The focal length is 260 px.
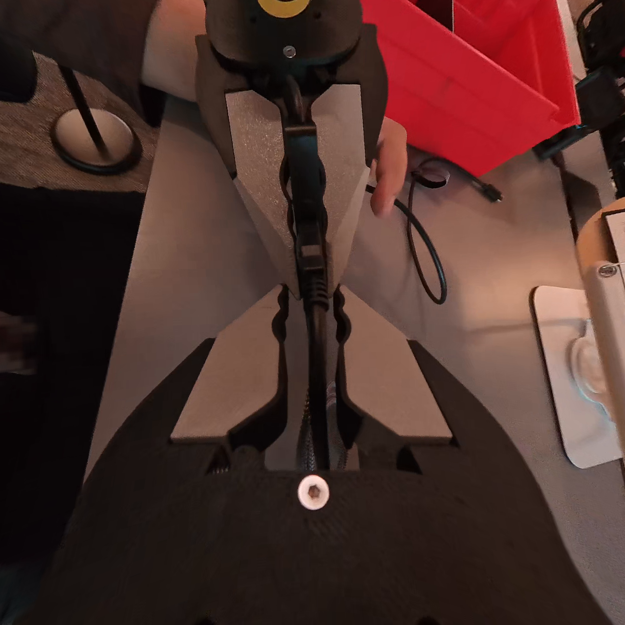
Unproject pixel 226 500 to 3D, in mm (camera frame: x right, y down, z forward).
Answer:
(-16, 35, 49)

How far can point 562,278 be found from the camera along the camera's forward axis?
0.386 m

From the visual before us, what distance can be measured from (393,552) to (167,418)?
57 millimetres

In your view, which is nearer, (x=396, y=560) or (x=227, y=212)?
(x=396, y=560)

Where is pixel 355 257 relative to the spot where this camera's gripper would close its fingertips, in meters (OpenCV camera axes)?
(0.043, -0.040, 0.106)

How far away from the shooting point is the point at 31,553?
0.777 ft

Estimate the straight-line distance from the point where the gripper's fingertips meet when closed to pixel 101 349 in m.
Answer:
0.286

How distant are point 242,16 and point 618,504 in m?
0.596

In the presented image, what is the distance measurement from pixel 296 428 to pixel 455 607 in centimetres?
17.8

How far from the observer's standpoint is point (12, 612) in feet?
0.769

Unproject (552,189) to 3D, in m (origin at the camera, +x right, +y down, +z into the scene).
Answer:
(0.390, -0.199, 0.426)

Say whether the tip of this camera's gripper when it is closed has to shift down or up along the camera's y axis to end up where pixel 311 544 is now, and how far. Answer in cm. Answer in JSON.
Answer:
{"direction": "down", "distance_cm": 5.2}

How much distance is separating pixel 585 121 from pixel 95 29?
24.32 inches

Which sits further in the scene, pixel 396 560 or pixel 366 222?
pixel 366 222

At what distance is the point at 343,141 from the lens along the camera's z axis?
0.406 feet

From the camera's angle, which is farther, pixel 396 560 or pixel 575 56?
pixel 575 56

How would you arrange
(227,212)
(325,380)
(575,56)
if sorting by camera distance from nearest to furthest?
1. (325,380)
2. (227,212)
3. (575,56)

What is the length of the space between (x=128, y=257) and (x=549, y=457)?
55.5 centimetres

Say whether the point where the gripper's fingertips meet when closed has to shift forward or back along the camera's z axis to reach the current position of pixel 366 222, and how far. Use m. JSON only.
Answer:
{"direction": "forward", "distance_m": 0.120}

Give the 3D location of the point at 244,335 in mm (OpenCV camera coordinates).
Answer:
(-25, 8, 96)

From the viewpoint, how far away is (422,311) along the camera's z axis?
27.6 cm

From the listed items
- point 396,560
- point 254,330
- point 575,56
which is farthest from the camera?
point 575,56

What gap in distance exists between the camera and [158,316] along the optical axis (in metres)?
0.186

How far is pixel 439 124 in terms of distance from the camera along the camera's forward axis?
0.285 m

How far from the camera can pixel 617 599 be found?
292mm

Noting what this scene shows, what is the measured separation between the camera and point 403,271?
0.278 m

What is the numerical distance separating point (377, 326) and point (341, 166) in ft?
0.253
